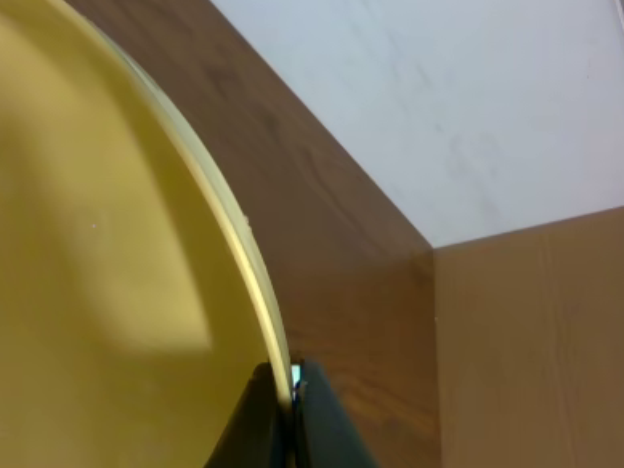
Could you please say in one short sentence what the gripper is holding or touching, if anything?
The gripper is at the rim of a round dish and appears to be holding it.
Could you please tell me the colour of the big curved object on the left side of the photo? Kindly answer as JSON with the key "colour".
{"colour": "yellow"}
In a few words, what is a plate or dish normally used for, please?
Serving or holding food
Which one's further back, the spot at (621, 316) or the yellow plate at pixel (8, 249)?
Of the spot at (621, 316) and the yellow plate at pixel (8, 249), the one with the larger depth is the spot at (621, 316).
